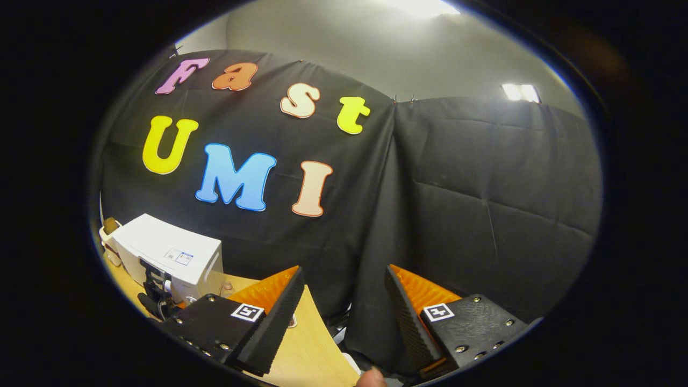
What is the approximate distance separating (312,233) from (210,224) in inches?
19.33

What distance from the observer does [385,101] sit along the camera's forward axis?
0.812 meters

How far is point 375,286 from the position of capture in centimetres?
73.8

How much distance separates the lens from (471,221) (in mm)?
514

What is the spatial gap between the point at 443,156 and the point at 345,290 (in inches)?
39.29

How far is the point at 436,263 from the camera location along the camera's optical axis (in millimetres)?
586

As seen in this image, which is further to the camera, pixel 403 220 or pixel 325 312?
pixel 325 312

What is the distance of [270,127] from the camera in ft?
2.053

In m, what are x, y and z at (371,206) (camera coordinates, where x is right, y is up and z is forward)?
(0.150, 0.020, 0.840)

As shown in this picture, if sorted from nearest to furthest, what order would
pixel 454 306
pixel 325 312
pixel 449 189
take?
pixel 454 306
pixel 449 189
pixel 325 312

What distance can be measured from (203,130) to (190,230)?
0.503 meters

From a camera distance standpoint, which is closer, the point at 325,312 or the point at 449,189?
the point at 449,189

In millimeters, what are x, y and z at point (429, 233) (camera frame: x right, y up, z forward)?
(350, -103, 623)

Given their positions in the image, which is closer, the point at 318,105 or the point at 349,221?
the point at 318,105

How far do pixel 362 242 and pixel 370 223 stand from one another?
0.142 meters

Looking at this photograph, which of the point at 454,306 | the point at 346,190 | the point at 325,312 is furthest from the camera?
the point at 325,312

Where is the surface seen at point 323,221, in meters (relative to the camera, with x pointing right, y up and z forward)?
(-0.079, -0.059, 0.842)

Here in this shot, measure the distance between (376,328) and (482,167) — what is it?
97.4 cm

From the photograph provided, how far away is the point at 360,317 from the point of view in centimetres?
76.4

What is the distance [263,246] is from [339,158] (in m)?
0.584

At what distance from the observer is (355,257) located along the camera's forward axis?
92.3 centimetres

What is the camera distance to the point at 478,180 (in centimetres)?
50.6

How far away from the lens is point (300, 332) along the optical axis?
47.3cm
